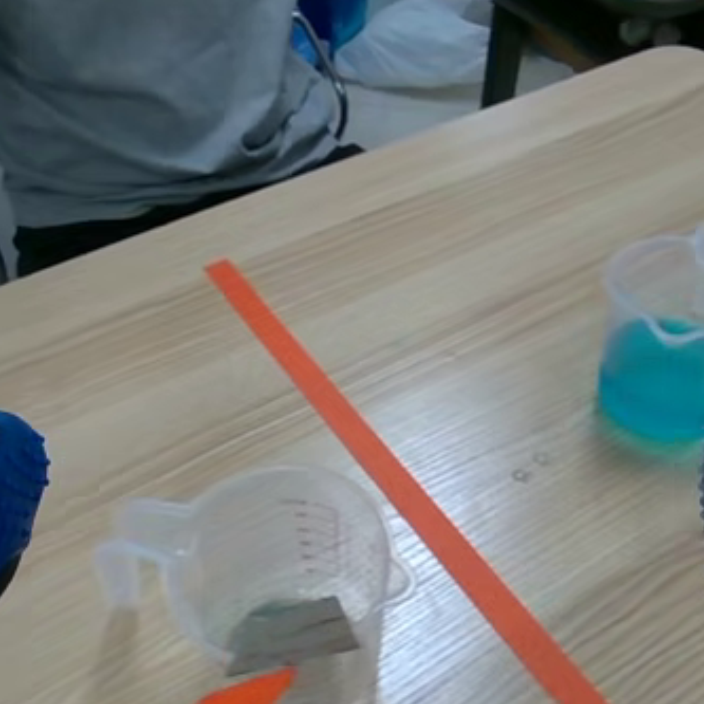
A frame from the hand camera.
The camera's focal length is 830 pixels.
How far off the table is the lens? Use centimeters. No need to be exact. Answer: 37
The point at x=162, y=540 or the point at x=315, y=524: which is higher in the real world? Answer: point at x=162, y=540
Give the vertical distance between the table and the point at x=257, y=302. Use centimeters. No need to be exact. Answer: 0
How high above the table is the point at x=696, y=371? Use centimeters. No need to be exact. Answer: 6
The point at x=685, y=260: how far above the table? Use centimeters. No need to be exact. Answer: 7
